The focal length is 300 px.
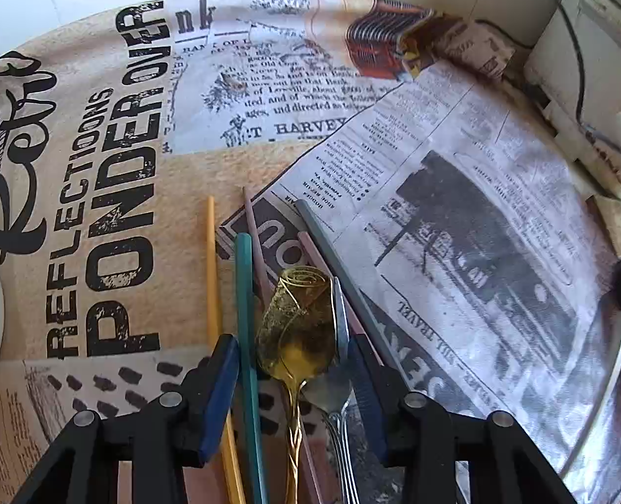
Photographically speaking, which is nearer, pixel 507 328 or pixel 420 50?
pixel 507 328

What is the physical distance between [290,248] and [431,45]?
0.295 meters

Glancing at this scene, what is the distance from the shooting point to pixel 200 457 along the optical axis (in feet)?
0.194

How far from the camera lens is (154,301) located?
125 mm

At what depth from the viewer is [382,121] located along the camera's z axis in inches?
7.55

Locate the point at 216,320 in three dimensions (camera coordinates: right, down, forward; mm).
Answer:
(-41, 30, 125)

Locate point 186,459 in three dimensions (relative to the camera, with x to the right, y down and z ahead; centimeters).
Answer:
(-3.1, 5.3, 5.9)

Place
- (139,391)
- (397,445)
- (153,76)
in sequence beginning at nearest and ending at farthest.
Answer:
1. (397,445)
2. (139,391)
3. (153,76)

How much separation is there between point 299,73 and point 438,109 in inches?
4.51

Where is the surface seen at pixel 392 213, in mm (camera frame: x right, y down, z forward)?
(45, -21, 160)

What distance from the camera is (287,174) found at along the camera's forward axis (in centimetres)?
16.3

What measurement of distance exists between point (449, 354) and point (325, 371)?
67 mm

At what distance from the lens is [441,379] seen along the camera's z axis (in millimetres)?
128

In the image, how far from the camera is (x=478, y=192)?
0.584 ft

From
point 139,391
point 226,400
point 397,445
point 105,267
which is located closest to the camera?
point 397,445

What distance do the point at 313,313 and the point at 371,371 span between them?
35 mm

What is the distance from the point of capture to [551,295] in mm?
158

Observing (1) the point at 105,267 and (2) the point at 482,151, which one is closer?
(1) the point at 105,267

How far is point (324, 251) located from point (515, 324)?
12.3 centimetres

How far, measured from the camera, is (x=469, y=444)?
6.1 centimetres

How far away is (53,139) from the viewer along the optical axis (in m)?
0.157

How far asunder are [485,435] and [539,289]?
0.143m
